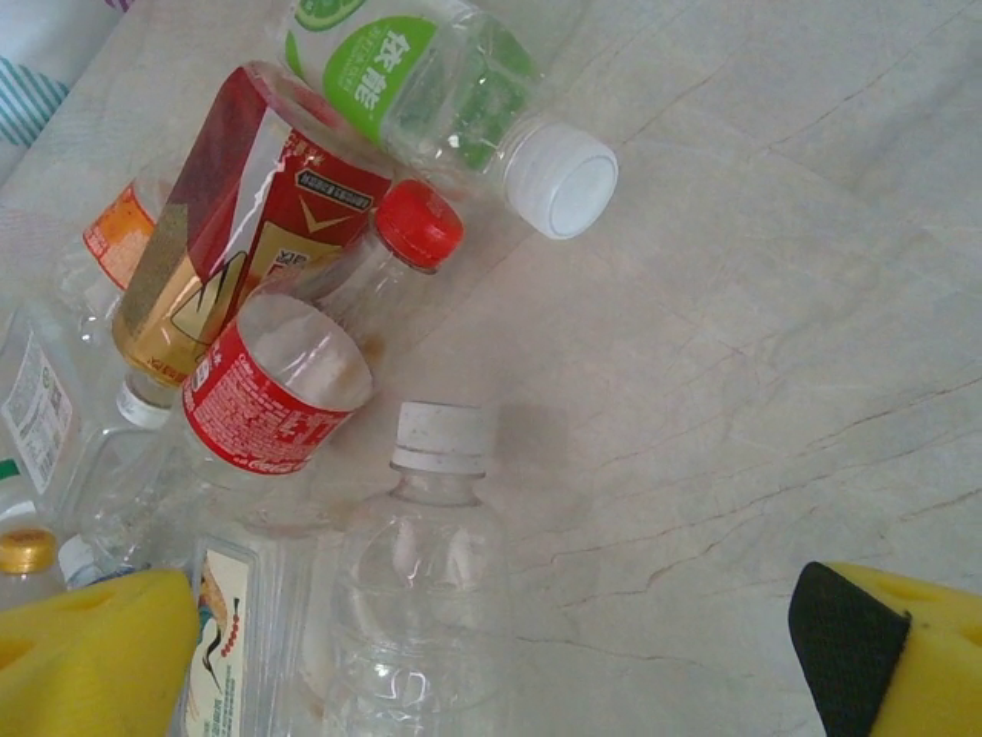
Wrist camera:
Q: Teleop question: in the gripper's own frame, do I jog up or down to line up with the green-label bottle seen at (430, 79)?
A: up
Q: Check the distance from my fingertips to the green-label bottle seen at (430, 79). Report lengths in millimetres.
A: 162 mm
